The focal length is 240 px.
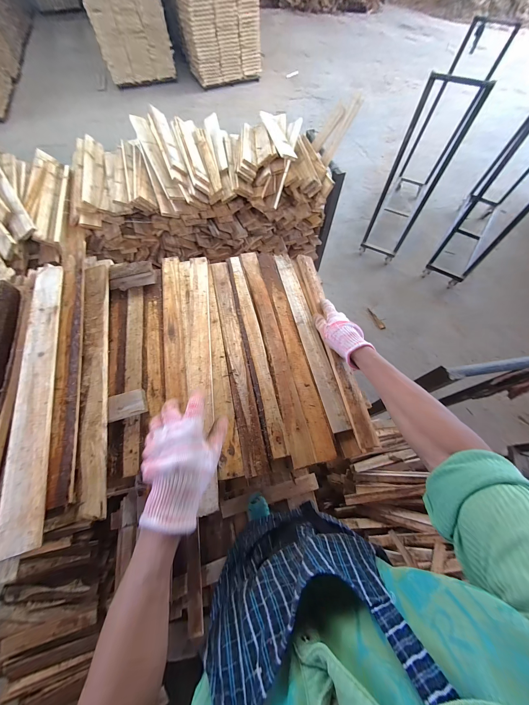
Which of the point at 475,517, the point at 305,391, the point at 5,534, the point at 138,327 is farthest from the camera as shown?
the point at 138,327

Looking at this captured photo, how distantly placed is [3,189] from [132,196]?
1.537 feet

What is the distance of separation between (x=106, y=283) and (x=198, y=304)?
0.209 m

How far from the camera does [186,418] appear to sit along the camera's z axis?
1.107ft

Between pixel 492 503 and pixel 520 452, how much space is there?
2.637 metres

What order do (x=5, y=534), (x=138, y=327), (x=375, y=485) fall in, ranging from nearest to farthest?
1. (x=5, y=534)
2. (x=138, y=327)
3. (x=375, y=485)

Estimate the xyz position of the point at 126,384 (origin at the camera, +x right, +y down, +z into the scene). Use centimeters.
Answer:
(-26.9, 6.2, 46.4)

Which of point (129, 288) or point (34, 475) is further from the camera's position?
point (129, 288)

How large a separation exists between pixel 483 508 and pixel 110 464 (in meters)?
0.498

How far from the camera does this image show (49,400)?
367 millimetres

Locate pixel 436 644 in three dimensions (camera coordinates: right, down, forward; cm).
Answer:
(13.2, 22.3, 18.2)

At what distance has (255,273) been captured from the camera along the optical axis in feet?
1.982

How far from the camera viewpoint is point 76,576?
53.53 inches

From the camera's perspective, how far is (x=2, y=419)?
34.7 cm

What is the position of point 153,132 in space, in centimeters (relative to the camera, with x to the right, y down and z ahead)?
(-51.0, -100.8, 109.3)

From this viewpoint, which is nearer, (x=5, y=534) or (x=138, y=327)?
(x=5, y=534)

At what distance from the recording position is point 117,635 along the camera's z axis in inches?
9.54

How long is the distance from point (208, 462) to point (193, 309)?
0.331m

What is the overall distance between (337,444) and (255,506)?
998 mm

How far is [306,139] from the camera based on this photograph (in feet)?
4.382

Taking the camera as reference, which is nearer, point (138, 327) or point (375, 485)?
point (138, 327)

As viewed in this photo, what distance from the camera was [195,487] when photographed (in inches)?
11.56

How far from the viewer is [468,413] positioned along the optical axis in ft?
7.239
